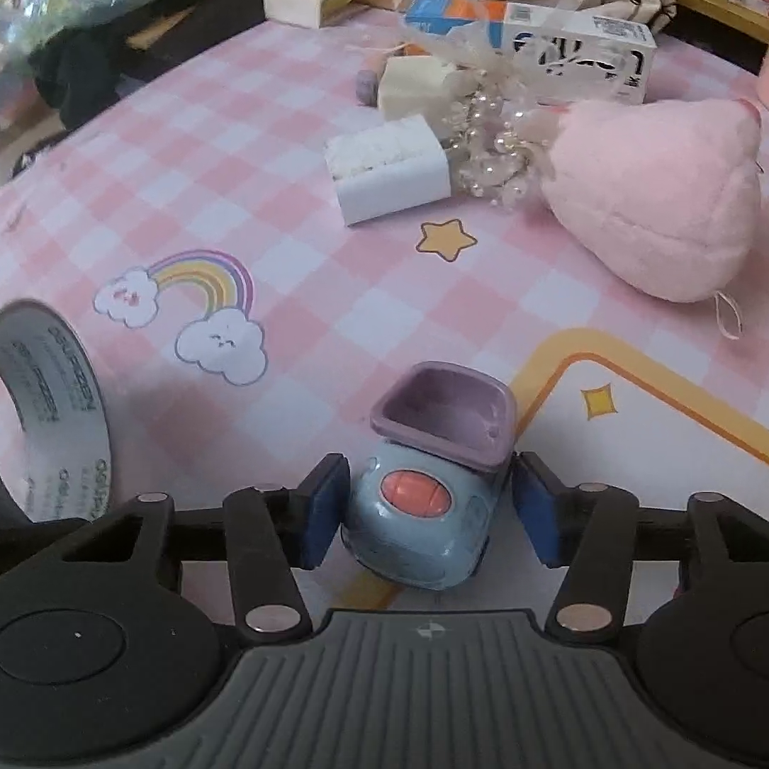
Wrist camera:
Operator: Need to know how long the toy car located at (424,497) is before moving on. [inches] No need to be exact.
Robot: 2 in.
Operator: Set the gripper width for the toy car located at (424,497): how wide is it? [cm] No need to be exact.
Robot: 3 cm.
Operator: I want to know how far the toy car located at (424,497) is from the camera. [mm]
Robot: 120 mm.
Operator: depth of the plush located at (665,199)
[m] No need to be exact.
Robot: 0.16 m.
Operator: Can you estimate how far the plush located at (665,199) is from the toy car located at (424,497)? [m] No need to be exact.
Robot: 0.13 m.
